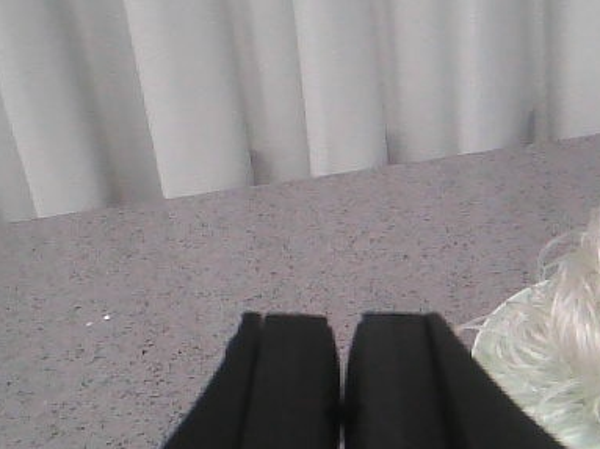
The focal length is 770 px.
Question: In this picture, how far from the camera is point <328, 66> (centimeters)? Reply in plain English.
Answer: The range from the camera to point <328, 66> is 64.8 cm.

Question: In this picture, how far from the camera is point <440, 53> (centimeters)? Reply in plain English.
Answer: The range from the camera to point <440, 53> is 66.9 cm.

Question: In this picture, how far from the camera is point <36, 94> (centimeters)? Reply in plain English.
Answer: The range from the camera to point <36, 94> is 65.1 cm.

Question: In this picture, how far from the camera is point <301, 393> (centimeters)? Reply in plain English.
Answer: The range from the camera to point <301, 393> is 9.4 cm.

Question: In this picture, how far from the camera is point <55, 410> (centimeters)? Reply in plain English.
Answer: The range from the camera to point <55, 410> is 45.7 cm.

